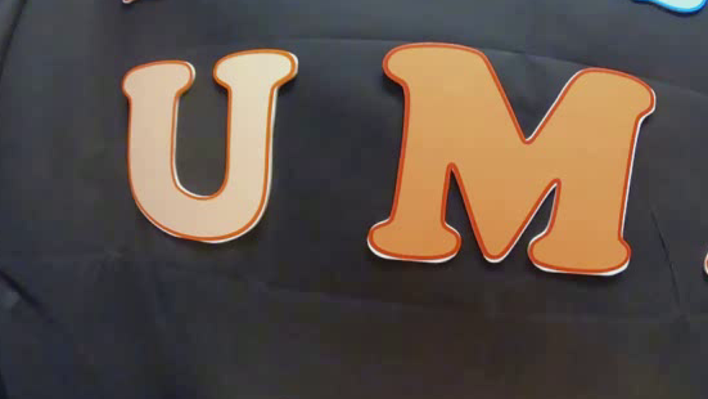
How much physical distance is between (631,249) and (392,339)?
39.1 cm

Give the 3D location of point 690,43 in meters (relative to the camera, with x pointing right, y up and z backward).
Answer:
(0.509, 0.304, -0.440)

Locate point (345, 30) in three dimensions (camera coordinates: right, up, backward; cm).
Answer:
(-1.9, 27.8, -55.1)

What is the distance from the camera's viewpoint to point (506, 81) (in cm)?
51.4

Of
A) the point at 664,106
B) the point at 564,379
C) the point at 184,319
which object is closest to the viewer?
the point at 664,106

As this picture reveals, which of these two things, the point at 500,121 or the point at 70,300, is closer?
the point at 500,121

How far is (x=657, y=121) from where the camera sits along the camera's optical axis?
0.46 meters

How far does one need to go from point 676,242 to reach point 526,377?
342mm

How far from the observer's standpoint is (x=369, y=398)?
60.3 centimetres

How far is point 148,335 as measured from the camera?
2.149 feet

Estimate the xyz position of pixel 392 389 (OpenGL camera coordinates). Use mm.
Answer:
(56, -345, -596)

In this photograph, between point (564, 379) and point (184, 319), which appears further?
point (184, 319)

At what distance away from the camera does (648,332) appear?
0.50 m

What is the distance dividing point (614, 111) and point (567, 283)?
291mm

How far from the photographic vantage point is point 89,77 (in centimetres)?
61.9

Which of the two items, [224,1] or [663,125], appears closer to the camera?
[663,125]

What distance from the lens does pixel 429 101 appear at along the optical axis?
530mm

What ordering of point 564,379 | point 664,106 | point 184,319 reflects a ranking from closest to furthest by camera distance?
point 664,106 → point 564,379 → point 184,319

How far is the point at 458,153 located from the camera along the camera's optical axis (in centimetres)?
52.7

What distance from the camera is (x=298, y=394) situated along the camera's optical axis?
62.0 cm

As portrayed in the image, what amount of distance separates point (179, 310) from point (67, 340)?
0.26m

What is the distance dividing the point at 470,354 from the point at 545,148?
0.36m

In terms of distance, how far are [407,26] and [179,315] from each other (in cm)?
63.2
